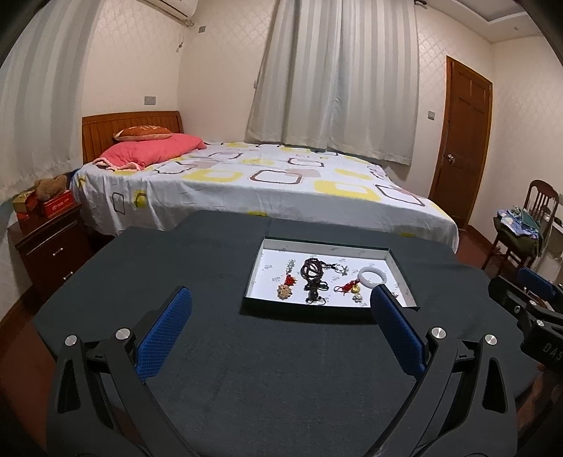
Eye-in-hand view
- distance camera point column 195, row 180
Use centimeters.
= 81.0
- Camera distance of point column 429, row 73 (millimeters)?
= 1436
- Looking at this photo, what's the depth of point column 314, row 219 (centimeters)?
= 75.3
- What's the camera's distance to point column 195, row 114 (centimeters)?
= 197.9
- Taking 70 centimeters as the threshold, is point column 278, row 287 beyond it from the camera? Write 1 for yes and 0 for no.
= 0
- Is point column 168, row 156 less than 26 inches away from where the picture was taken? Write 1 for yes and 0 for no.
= 0
